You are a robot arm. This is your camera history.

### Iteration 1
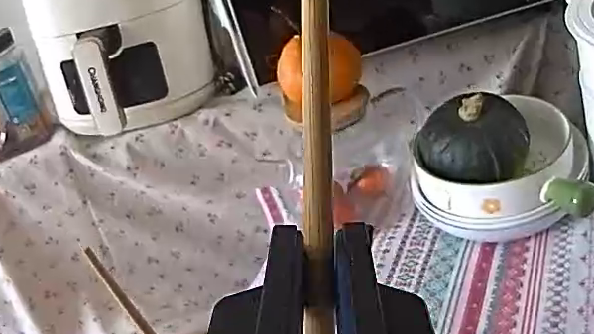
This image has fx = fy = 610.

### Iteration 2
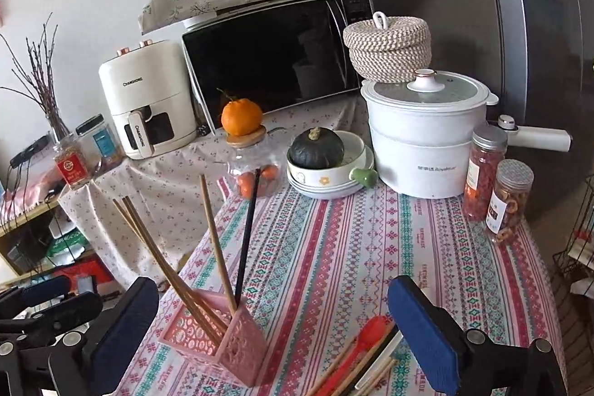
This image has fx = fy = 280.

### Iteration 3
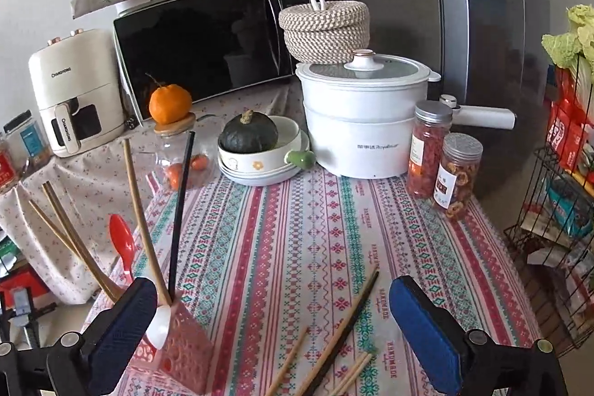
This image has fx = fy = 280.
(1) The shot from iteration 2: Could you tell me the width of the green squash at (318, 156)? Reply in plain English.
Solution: Best guess: 10.1 cm.
